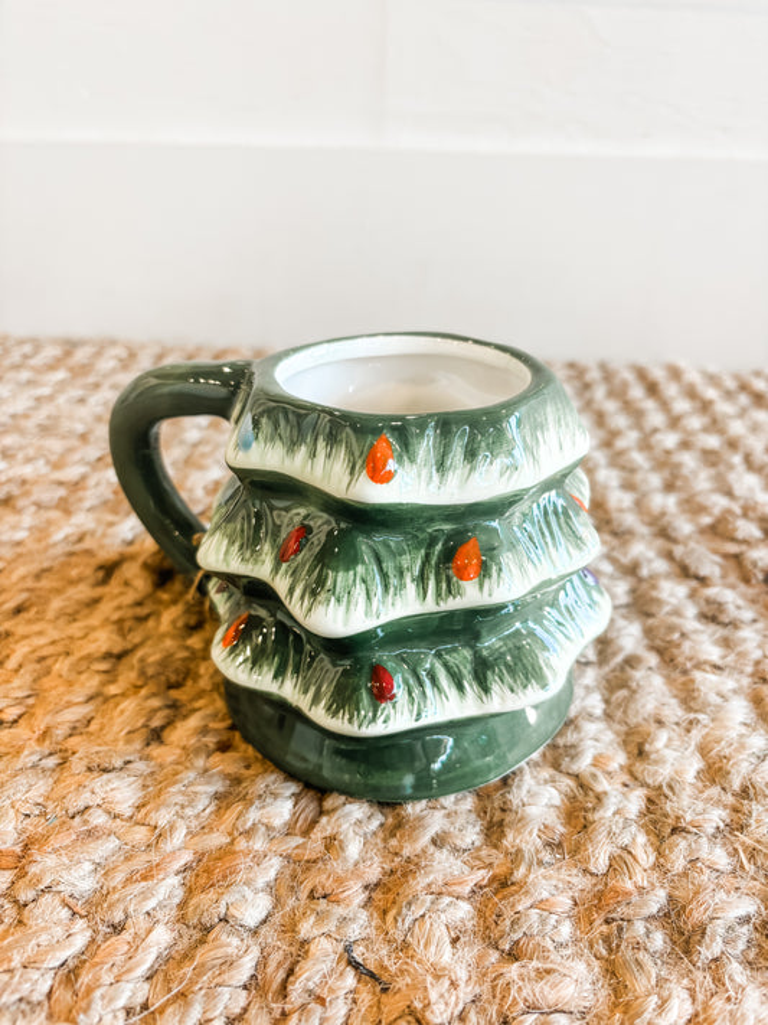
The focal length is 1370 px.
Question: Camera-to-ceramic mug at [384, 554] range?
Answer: 32.7 cm.

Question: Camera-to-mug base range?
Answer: 34.2 cm.

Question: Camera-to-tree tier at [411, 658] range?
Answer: 33.7 cm.

